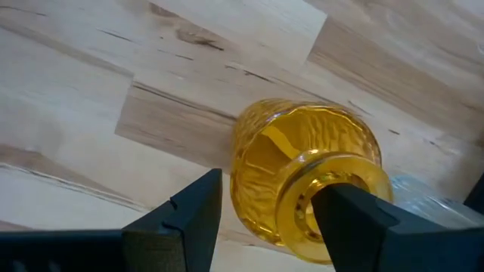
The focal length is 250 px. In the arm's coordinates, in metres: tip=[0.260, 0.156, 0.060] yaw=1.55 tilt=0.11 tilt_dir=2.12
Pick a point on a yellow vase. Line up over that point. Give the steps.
Yellow vase: at (306, 148)
Spot straight below the gripper: (270, 178)
Offset right in the picture: about 0.013 m
Offset up in the picture: about 0.016 m
Picture right, in the arm's axes = (cos(yaw), sin(yaw)) = (cos(1.55), sin(1.55)) = (0.021, 1.000)
Picture up, in the arm's axes = (-sin(yaw), cos(yaw)) = (-1.000, 0.021)
Move = offset right * picture right + offset up * picture up = 0.013 * (0.021, 1.000) + 0.016 * (-1.000, 0.021) = (-0.016, 0.013) m
New position = tip + move = (0.260, 0.156) + (-0.016, 0.013) = (0.244, 0.169) m
Length of the move = sqrt((-0.016)^2 + 0.013^2) = 0.021 m
Lined up to begin with (within 0.02 m)? 0.021 >= 0.02, so no
